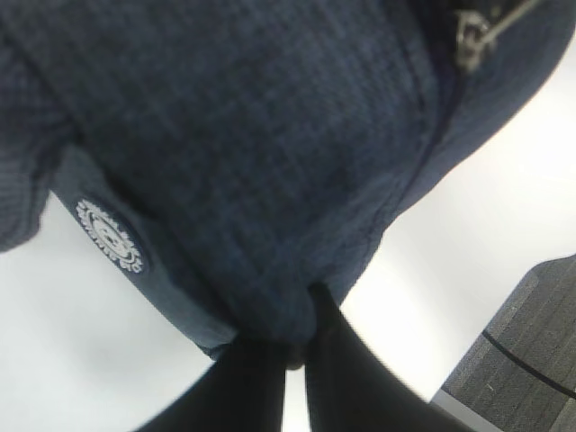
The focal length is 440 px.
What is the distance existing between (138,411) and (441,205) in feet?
0.516

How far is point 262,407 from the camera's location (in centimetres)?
6.9

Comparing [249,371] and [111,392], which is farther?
[111,392]

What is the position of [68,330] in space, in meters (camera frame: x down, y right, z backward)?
(0.045, -0.078, -0.157)

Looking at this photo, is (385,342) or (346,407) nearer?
(346,407)

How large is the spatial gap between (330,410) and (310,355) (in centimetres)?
2.1

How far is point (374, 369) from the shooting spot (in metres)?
0.080

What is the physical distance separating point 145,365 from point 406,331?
0.110m

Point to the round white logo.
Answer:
(110, 236)

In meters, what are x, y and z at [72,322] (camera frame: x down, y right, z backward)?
(0.042, -0.077, -0.158)

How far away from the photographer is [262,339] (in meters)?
0.089

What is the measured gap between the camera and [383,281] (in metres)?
0.198

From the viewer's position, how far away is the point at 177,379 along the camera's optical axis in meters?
0.164

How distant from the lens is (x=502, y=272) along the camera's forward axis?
0.224m

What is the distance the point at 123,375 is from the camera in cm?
15.6

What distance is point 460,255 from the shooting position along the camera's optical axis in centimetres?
21.6

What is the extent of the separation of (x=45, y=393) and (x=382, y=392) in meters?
0.129

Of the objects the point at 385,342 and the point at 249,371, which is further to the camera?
the point at 385,342

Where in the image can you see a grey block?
[517, 346]
